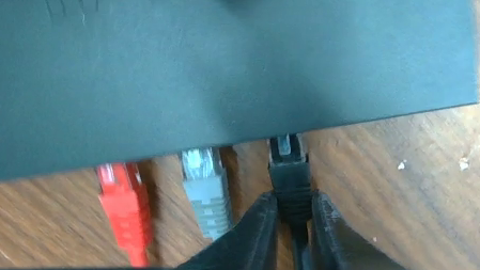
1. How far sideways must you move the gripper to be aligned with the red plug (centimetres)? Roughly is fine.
Left: 6 cm
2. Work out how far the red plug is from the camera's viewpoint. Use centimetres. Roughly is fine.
14 cm
